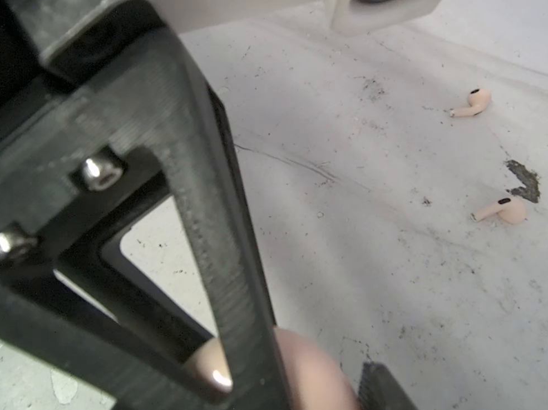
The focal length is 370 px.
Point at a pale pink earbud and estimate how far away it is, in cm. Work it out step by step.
Pixel: (510, 208)
Edge pixels: (481, 208), (526, 211)
Span in pixels = √((526 − 481)² + (211 − 208)²) = 45 px
Physical span ≈ 2.8 cm
Depth = focal length × physical span ÷ span in pixels = 370 × 2.8 ÷ 45 = 23.0 cm
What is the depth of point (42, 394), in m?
0.193
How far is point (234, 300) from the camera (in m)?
0.072
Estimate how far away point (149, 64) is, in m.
0.066
